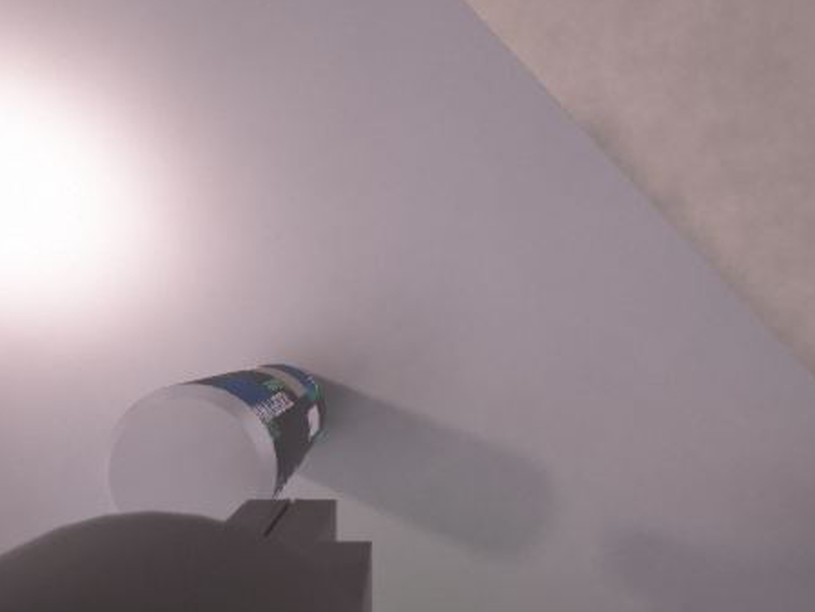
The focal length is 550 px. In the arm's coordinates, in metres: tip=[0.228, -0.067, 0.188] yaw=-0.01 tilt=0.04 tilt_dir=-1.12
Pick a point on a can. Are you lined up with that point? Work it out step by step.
Can: at (213, 442)
Going straight down, the gripper lands at: (344, 435)
Offset right in the image ≈ -0.027 m
Offset up in the image ≈ 0.022 m
Image right, in the arm's axes = (cos(yaw), sin(yaw)) = (cos(-0.01), sin(-0.01)) = (1.000, -0.010)
Image up, in the arm's axes = (-sin(yaw), cos(yaw)) = (0.010, 1.000)
Move = offset right · image right + offset up · image up = -0.027 · (1.000, -0.010) + 0.022 · (0.010, 1.000) = (-0.027, 0.022) m
Target = tip + move = (0.228, -0.067) + (-0.027, 0.022) = (0.201, -0.045) m
Distance to move = √((-0.027)² + 0.022²) = 0.035 m
Lined up (within 0.02 m)? 0.035 ≥ 0.02, so no
